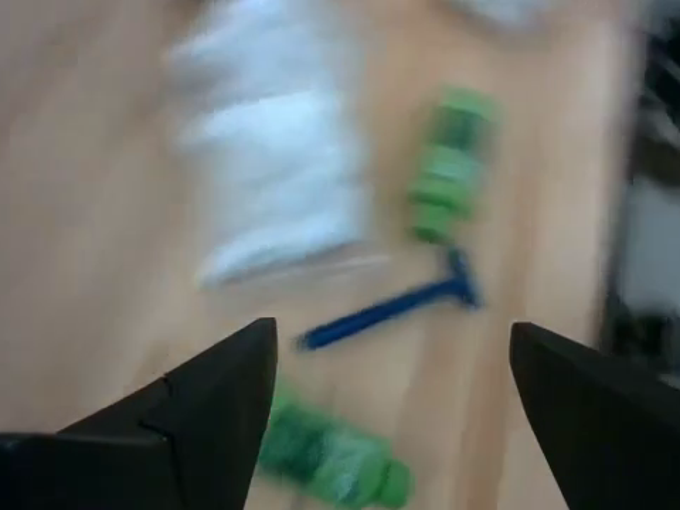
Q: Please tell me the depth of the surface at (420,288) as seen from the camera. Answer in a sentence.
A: I'd say 10.6 inches.
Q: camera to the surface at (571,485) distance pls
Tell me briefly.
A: Maybe 3.2 inches.
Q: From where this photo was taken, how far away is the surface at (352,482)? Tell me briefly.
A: About 8.1 inches.
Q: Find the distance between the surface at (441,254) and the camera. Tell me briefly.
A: Roughly 11.1 inches from the viewpoint.
